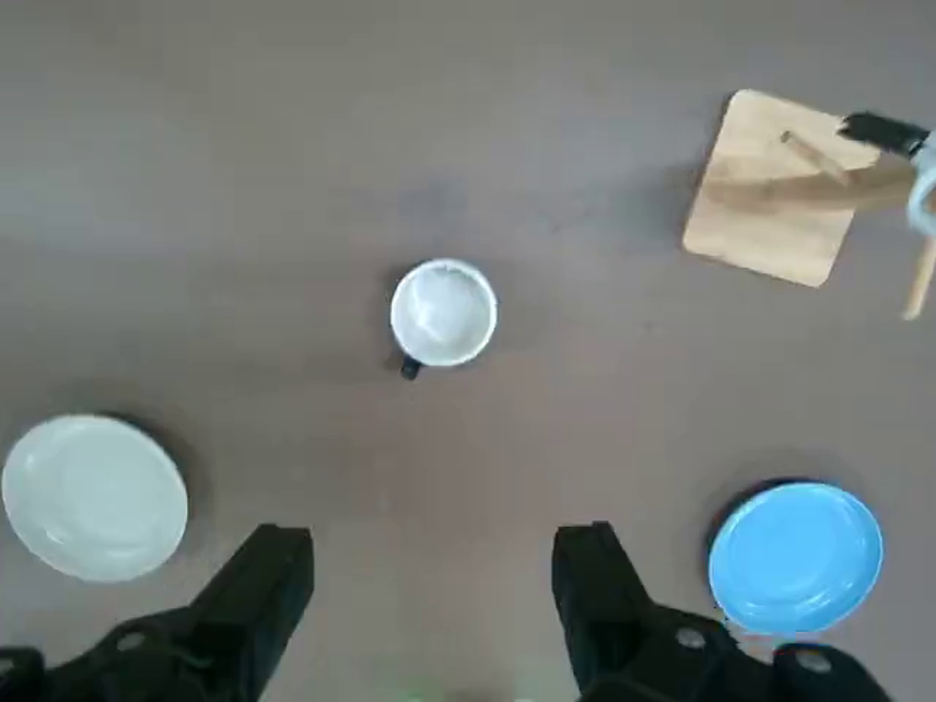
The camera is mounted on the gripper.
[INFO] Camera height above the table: 59.2 centimetres
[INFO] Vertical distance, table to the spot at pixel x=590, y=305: 0.0 centimetres
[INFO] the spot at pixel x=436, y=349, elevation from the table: 5.4 centimetres
